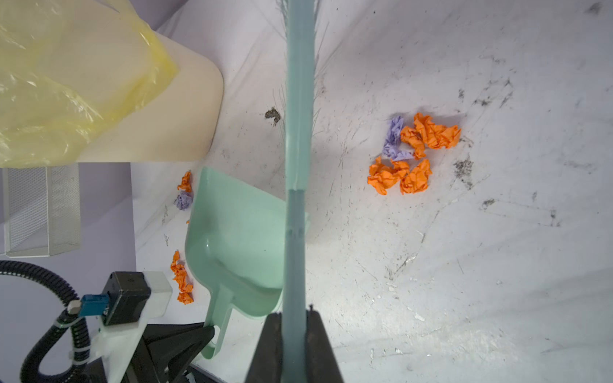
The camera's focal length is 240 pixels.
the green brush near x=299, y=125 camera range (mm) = 91
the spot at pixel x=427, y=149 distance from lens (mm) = 266
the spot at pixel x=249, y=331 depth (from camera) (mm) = 415
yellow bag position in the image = x=59, y=68
